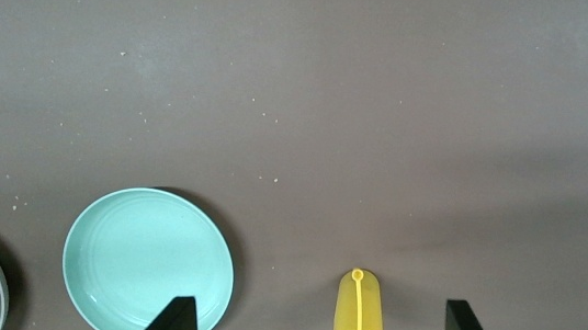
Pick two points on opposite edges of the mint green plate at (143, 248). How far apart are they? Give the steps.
Physical size ≈ 19.4 cm
Edge pixels: (64, 273), (229, 256)
Apparent size = √((229 − 64)² + (273 − 256)²) = 166 px
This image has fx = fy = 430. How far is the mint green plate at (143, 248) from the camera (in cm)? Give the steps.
Distance from the camera = focal length × physical size / apparent size = 430 × 19.4 / 166 = 50.3 cm
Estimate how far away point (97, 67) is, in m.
0.480
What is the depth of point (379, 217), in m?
0.497
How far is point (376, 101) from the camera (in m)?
0.478
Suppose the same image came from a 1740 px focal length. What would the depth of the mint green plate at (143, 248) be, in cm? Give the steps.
Distance from the camera = focal length × physical size / apparent size = 1740 × 19.4 / 166 = 203.3 cm
